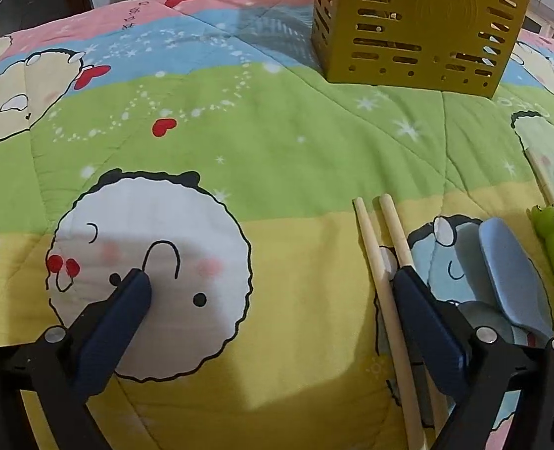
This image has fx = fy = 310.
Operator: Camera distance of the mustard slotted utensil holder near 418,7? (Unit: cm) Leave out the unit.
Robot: 13.7
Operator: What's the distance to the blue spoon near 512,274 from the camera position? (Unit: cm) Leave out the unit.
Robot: 10.6
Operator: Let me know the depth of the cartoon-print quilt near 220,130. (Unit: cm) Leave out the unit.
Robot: 15.4
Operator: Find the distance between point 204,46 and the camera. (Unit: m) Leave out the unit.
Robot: 0.198
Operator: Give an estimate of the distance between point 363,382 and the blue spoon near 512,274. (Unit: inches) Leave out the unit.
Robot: 3.2
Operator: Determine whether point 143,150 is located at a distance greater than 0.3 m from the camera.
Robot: no
